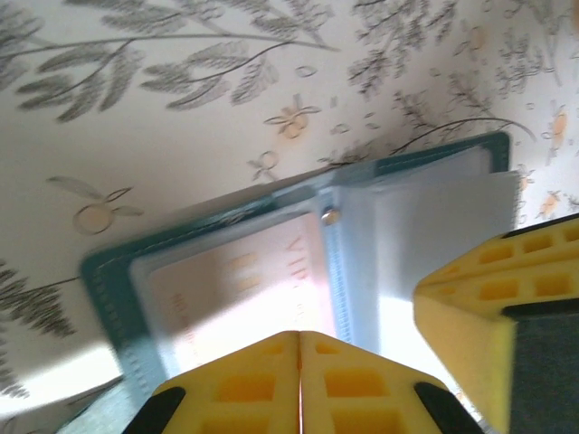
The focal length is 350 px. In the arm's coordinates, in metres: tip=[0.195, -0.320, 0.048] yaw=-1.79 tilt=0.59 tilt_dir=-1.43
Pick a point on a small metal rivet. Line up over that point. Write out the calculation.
Small metal rivet: at (330, 216)
Going straight down, the gripper lands at: (258, 308)
Offset right in the picture ≈ 0.030 m
Offset up in the picture ≈ 0.025 m
Picture right, in the arm's axes = (cos(yaw), sin(yaw)) = (cos(-1.79), sin(-1.79)) = (-0.217, -0.976)
Picture up, in the arm's axes = (-sin(yaw), cos(yaw)) = (0.976, -0.217)
Move = offset right · picture right + offset up · picture up = 0.030 · (-0.217, -0.976) + 0.025 · (0.976, -0.217) = (0.018, -0.035) m
Target = tip + move = (0.195, -0.320) + (0.018, -0.035) = (0.213, -0.355) m
Length of the move = √(0.018² + (-0.035)²) = 0.039 m
Lined up before the move (within 0.02 m)? 0.039 ≥ 0.02, so no
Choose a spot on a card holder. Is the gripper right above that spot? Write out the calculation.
Card holder: at (342, 198)
Going straight down, the gripper lands at: (258, 308)
Offset right in the picture ≈ 0.035 m
Offset up in the picture ≈ 0.030 m
Picture right, in the arm's axes = (cos(yaw), sin(yaw)) = (cos(-1.79), sin(-1.79)) = (-0.217, -0.976)
Picture up, in the arm's axes = (-sin(yaw), cos(yaw)) = (0.976, -0.217)
Move = offset right · picture right + offset up · picture up = 0.035 · (-0.217, -0.976) + 0.030 · (0.976, -0.217) = (0.022, -0.041) m
Target = tip + move = (0.195, -0.320) + (0.022, -0.041) = (0.217, -0.361) m
Length of the move = √(0.022² + (-0.041)²) = 0.047 m
Lined up (within 0.02 m)? 0.047 ≥ 0.02, so no
